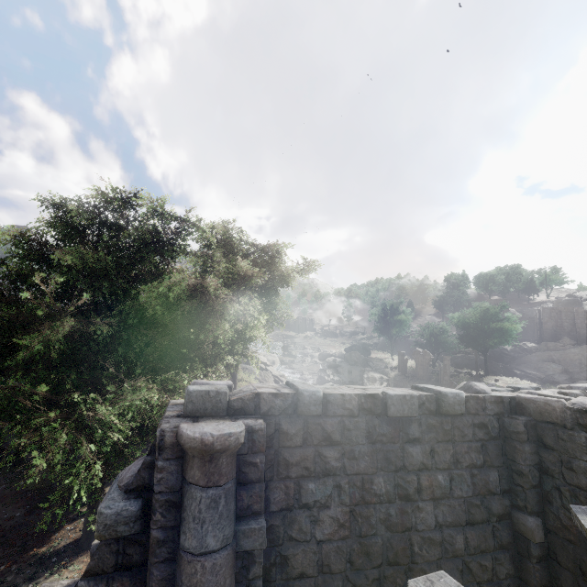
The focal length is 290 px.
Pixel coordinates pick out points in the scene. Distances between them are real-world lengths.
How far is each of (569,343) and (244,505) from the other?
70.7 metres

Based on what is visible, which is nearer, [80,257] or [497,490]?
[497,490]

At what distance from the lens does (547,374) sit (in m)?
50.7

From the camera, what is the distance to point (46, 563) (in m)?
8.07

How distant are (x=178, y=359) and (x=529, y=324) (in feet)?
284

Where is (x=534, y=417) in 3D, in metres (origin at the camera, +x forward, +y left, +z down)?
(4.96, -4.07, 2.10)

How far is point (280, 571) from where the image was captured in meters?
3.90

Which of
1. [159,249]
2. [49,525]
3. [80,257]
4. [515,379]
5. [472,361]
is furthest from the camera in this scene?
[472,361]

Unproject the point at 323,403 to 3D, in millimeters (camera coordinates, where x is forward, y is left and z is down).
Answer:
(4348, -442, 1624)

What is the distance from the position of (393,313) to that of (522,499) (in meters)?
64.8

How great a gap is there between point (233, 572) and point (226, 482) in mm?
1025

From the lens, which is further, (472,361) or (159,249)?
(472,361)

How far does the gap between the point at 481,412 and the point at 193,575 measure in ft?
15.8

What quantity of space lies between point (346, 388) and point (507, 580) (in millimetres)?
3942

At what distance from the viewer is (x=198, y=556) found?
319 cm

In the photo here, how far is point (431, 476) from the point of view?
466 centimetres

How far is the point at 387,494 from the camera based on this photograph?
4430 millimetres

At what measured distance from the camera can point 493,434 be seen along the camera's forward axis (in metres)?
5.07

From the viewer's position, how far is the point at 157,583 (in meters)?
3.26

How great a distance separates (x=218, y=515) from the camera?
10.7 feet

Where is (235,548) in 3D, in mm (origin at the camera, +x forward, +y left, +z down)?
(3438, 682, 2992)

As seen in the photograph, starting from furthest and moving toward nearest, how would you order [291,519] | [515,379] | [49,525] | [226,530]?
1. [515,379]
2. [49,525]
3. [291,519]
4. [226,530]

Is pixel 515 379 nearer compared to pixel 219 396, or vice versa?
pixel 219 396
